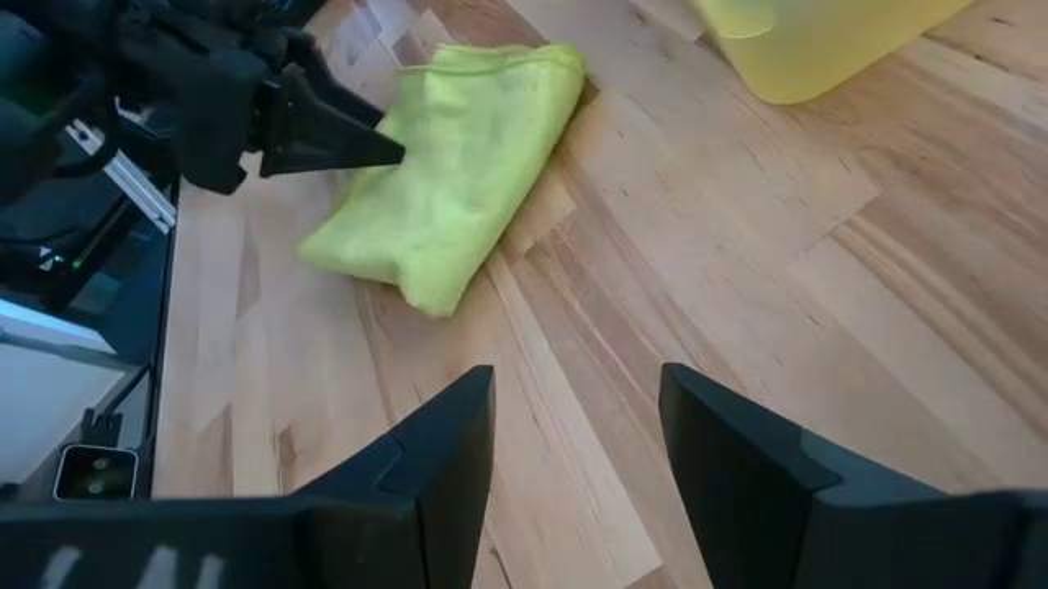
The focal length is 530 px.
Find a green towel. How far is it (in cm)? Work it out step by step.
Position in the image: (482, 107)
Edge pixels: (378, 279), (516, 45)
Span in pixels = √((516 − 378)² + (279 − 45)²) = 272 px
Real span ≈ 15.3 cm
Depth = focal length × real span / span in pixels = 530 × 15.3 / 272 = 29.8 cm
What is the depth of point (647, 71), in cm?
25.6
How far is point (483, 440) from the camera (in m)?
0.088
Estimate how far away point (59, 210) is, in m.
0.658
